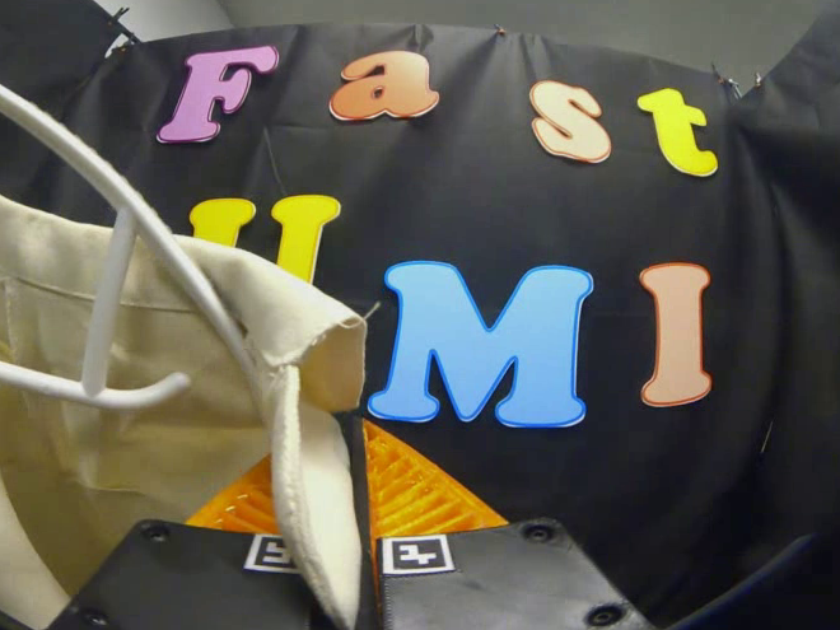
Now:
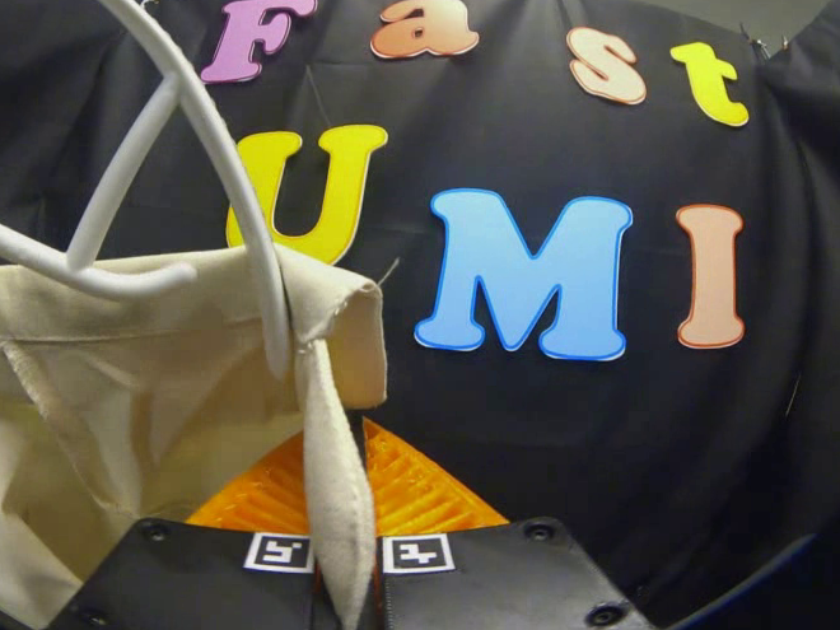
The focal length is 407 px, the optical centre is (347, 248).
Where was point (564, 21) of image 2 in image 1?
[528, 74]
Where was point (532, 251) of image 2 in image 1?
[488, 323]
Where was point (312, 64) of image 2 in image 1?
[270, 126]
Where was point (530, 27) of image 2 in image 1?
[492, 83]
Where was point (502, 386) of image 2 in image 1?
[458, 452]
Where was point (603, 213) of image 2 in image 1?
[563, 281]
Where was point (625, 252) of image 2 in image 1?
[585, 320]
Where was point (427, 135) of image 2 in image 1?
[382, 204]
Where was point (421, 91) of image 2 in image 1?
[379, 156]
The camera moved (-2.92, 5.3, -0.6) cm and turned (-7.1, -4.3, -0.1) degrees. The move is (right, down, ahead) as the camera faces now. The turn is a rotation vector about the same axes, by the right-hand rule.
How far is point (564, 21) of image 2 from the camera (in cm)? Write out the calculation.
Same point in image 1: (528, 74)
Lens distortion: too large to triangulate
Estimated depth ≈ 68.5 cm
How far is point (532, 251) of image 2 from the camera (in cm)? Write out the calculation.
Same point in image 1: (488, 323)
Lens distortion: too large to triangulate
Estimated depth ≈ 60.2 cm
